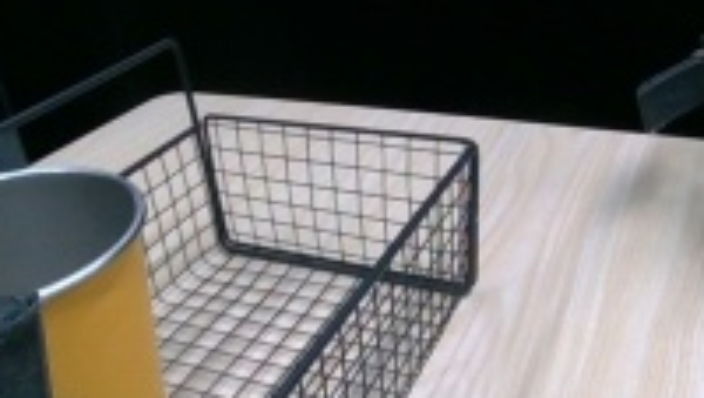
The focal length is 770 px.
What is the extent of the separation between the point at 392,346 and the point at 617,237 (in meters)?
0.149

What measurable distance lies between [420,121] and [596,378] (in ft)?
0.987

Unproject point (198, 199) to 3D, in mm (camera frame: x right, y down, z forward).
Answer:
(-97, 1, 489)

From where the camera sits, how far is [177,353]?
343 mm

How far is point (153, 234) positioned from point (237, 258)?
66 mm

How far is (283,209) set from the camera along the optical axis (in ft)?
1.527

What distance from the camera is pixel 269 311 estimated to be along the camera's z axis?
36.6 cm

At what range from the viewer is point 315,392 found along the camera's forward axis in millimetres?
287

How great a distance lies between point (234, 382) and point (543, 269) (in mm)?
165

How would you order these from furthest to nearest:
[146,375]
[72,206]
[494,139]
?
[494,139] → [72,206] → [146,375]

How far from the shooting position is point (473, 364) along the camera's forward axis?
0.322 m

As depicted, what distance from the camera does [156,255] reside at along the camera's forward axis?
425 millimetres

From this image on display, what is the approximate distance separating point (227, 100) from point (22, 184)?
0.418 metres

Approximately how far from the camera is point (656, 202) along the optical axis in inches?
17.08

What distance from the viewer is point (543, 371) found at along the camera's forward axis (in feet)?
1.027

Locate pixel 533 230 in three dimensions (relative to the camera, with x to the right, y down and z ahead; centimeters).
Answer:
(9.9, 1.8, 41.9)

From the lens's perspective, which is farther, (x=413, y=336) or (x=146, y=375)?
(x=413, y=336)

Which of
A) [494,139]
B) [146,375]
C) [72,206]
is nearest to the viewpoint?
[146,375]

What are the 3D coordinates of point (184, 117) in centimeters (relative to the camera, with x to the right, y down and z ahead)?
(-13.5, -6.4, 62.6)

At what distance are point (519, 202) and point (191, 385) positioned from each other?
8.77 inches

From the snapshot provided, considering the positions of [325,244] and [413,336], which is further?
[325,244]

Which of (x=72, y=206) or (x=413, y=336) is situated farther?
(x=413, y=336)

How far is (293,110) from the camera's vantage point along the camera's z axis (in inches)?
24.21
